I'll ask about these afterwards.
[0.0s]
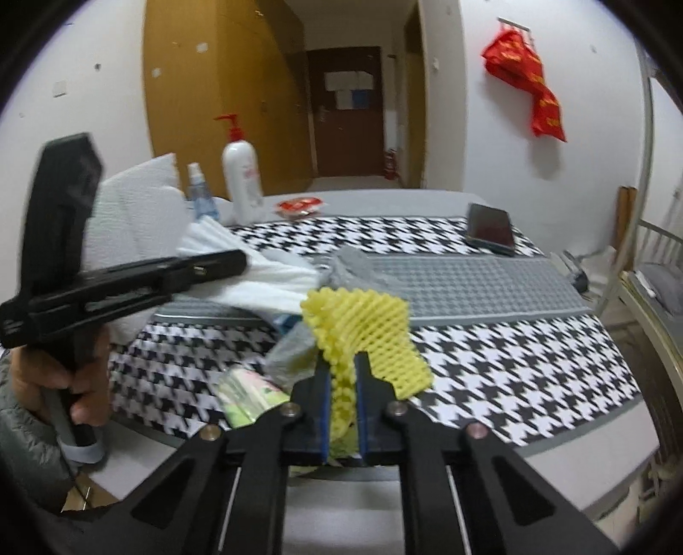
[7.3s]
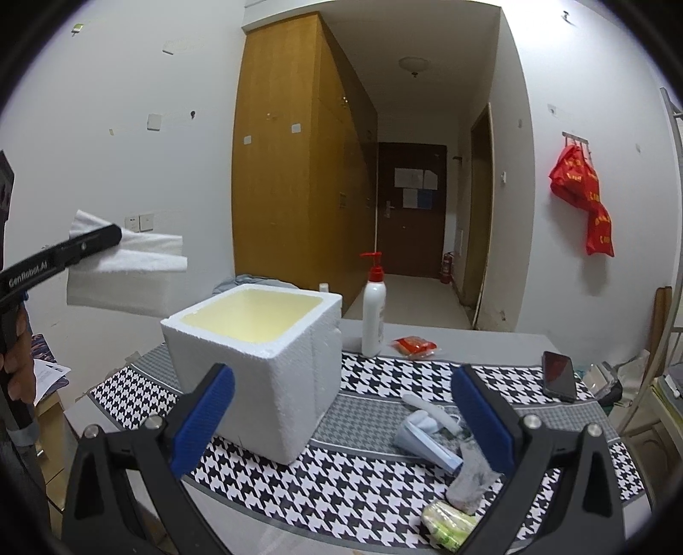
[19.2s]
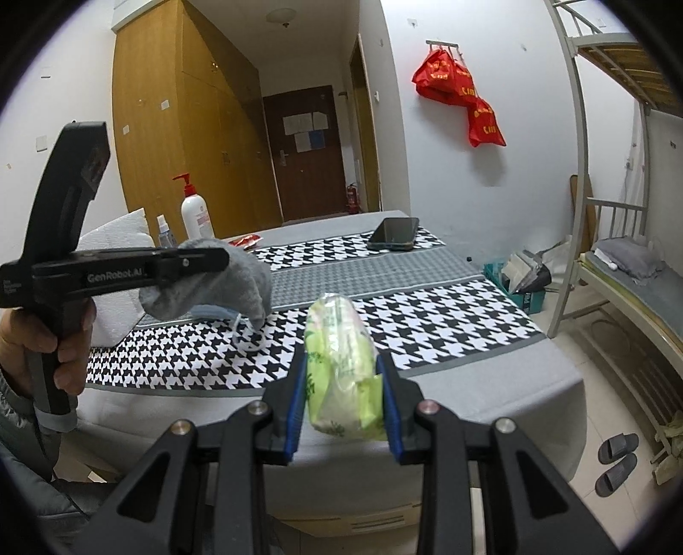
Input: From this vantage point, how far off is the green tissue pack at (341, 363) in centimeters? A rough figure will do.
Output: 11 cm
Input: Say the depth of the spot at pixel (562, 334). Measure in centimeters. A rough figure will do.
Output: 103 cm
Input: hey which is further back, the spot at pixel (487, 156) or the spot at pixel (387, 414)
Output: the spot at pixel (487, 156)
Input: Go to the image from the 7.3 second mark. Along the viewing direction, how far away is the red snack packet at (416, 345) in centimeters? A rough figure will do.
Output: 49 cm
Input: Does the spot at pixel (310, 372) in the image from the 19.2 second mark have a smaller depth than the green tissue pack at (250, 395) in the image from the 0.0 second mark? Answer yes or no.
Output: yes
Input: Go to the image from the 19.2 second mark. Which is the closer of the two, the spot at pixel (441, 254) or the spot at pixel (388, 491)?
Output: the spot at pixel (388, 491)
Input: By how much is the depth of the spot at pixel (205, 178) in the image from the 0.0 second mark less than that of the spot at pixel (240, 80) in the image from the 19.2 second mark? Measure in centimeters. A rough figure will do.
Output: 73 cm
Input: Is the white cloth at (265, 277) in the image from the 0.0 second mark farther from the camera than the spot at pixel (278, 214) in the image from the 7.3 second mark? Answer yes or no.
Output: no
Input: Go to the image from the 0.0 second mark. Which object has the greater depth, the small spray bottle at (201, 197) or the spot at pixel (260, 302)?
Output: the small spray bottle at (201, 197)
